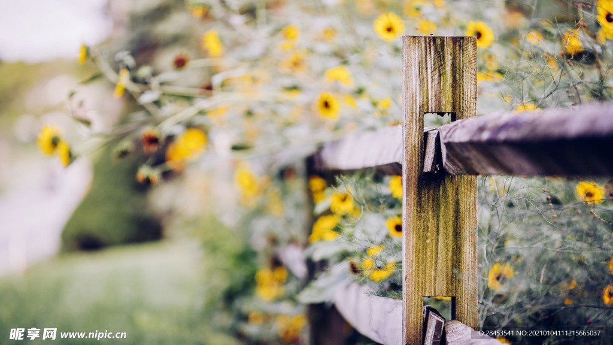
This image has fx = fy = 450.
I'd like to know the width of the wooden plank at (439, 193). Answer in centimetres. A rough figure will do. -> 13
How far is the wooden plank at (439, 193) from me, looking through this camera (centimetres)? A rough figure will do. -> 82
